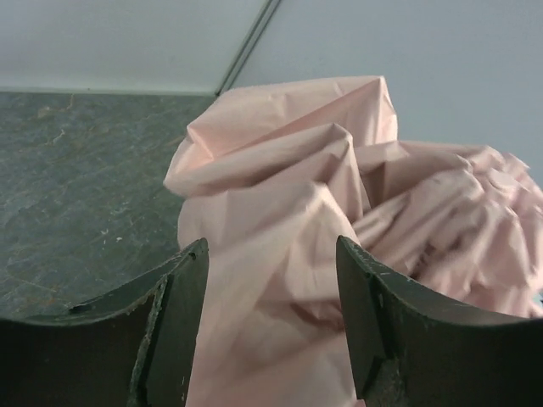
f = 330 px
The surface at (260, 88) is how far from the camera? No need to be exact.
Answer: It's about 33 cm away.
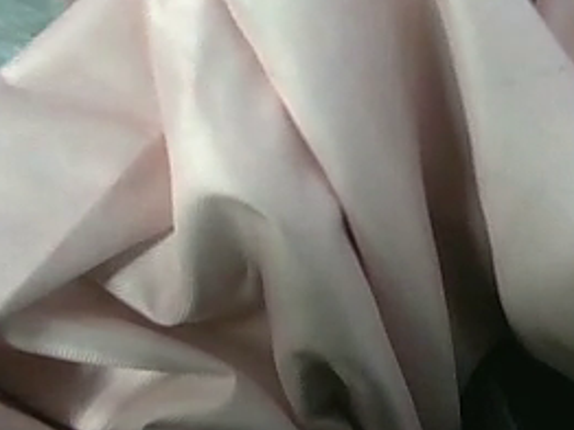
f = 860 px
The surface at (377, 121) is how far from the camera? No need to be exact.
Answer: It's about 8 cm away.
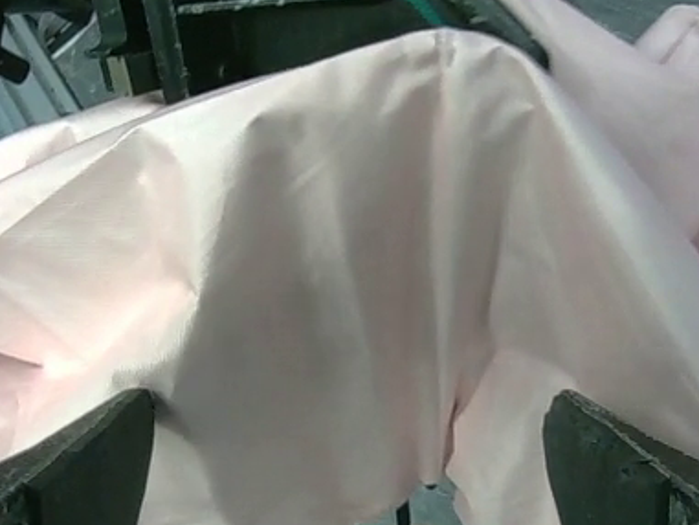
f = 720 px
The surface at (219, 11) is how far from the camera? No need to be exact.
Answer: It's about 17 cm away.
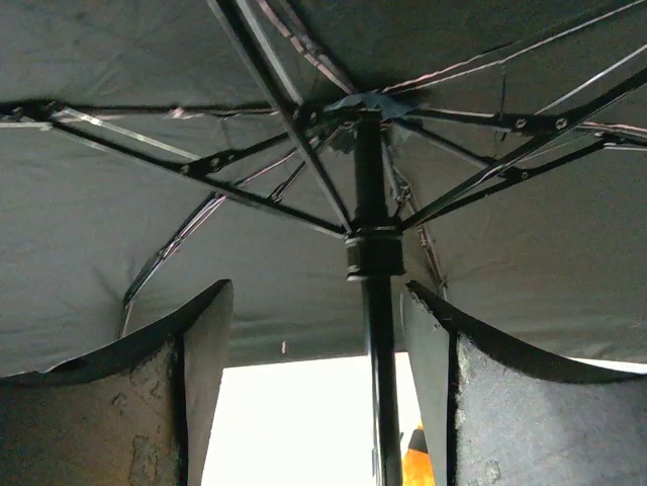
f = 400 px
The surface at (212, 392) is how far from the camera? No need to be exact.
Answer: It's about 12 cm away.
